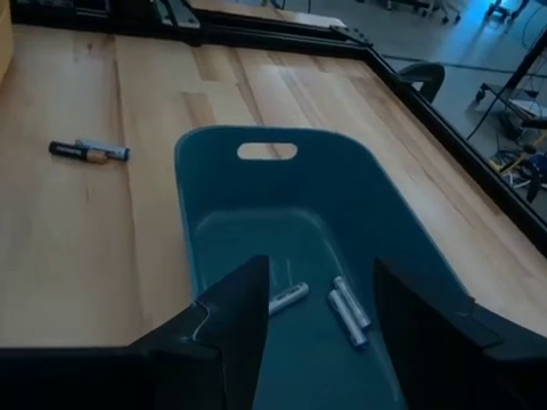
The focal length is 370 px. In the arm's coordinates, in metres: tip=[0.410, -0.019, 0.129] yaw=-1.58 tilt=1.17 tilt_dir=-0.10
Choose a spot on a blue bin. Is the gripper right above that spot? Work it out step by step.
Blue bin: pixel (394, 229)
Where the gripper would land: below the image
Offset right in the image ≈ 0.084 m
Offset up in the image ≈ 0.105 m
Image right, in the arm's axes = (cos(yaw), sin(yaw)) = (cos(-1.58), sin(-1.58)) = (-0.009, -1.000)
Image up, in the arm's axes = (-sin(yaw), cos(yaw)) = (1.000, -0.009)
Move = offset right * image right + offset up * image up = 0.084 * (-0.009, -1.000) + 0.105 * (1.000, -0.009) = (0.104, -0.085) m
Goal = tip + move = (0.410, -0.019) + (0.104, -0.085) = (0.514, -0.104) m
Length of the move = sqrt(0.104^2 + (-0.085)^2) = 0.134 m
Lined up (within 0.02 m)? 0.134 >= 0.02, so no
